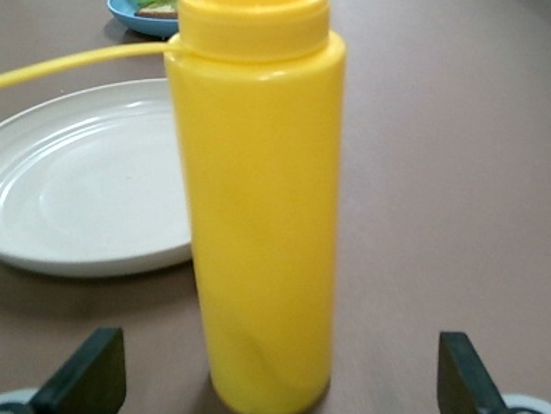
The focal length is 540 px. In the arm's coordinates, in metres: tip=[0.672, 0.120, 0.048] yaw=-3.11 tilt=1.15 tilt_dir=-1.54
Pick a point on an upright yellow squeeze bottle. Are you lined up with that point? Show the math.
Upright yellow squeeze bottle: pixel (260, 215)
Spot straight below the gripper: (286, 342)
Gap right in the picture ≈ -0.005 m
Gap up in the picture ≈ 0.004 m
Picture right, in the arm's axes = (cos(yaw), sin(yaw)) = (cos(-3.11), sin(-3.11)) = (-1.000, -0.032)
Picture up, in the arm's axes = (-sin(yaw), cos(yaw)) = (0.032, -1.000)
Move = gap right * picture right + gap up * picture up = -0.005 * (-1.000, -0.032) + 0.004 * (0.032, -1.000) = (0.005, -0.004) m
New position = tip + move = (0.672, 0.120) + (0.005, -0.004) = (0.677, 0.116) m
Length of the move = sqrt(0.005^2 + (-0.004)^2) = 0.006 m
Lined up (within 0.02 m)? 0.006 < 0.02, so yes
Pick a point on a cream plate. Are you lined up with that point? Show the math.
Cream plate: pixel (69, 182)
Spot straight below the gripper: (286, 342)
Gap right in the picture ≈ -0.134 m
Gap up in the picture ≈ 0.150 m
Picture right, in the arm's axes = (cos(yaw), sin(yaw)) = (cos(-3.11), sin(-3.11)) = (-1.000, -0.032)
Picture up, in the arm's axes = (-sin(yaw), cos(yaw)) = (0.032, -1.000)
Move = gap right * picture right + gap up * picture up = -0.134 * (-1.000, -0.032) + 0.150 * (0.032, -1.000) = (0.139, -0.146) m
New position = tip + move = (0.672, 0.120) + (0.139, -0.146) = (0.811, -0.026) m
Length of the move = sqrt(0.139^2 + (-0.146)^2) = 0.202 m
Lined up (within 0.02 m)? 0.202 >= 0.02, so no
